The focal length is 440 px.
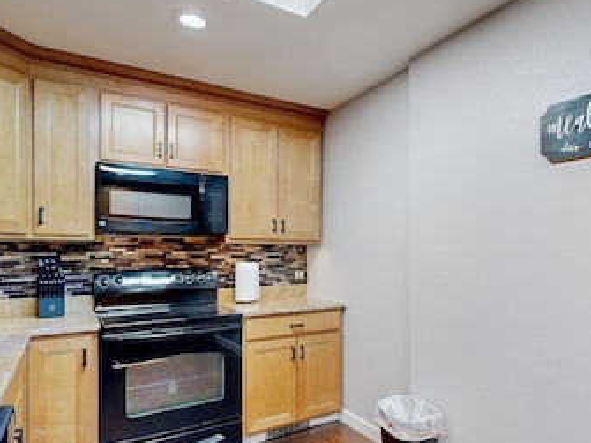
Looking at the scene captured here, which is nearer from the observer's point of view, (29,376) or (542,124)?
(542,124)

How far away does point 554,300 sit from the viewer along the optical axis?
5.34ft

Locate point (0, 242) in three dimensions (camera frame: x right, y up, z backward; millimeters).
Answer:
(-1634, -139, -2899)

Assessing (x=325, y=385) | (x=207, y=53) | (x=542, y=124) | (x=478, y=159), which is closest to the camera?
(x=542, y=124)

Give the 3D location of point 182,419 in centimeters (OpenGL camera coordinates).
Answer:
(-62, -115, -266)

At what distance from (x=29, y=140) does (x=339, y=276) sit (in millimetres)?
2023

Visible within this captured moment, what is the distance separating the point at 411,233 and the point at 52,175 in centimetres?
203

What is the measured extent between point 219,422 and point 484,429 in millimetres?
1593

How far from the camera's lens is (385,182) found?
2.88m

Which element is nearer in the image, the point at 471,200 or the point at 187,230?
the point at 471,200

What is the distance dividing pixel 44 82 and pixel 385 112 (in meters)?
1.94

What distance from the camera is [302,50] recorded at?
2536 millimetres

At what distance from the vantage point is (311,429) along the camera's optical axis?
123 inches

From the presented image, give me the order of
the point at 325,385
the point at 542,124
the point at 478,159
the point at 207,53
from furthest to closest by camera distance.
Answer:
1. the point at 325,385
2. the point at 207,53
3. the point at 478,159
4. the point at 542,124

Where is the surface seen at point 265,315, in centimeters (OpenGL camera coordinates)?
(-17, -62, -297)

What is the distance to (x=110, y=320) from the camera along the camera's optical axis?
8.79 ft

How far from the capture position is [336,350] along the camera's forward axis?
3236 millimetres

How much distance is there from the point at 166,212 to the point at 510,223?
2.10 meters

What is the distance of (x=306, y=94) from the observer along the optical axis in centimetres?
322

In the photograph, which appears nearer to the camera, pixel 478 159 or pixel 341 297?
pixel 478 159

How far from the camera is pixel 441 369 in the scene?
220 cm

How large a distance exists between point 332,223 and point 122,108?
5.10 ft

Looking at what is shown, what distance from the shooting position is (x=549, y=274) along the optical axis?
1658 mm
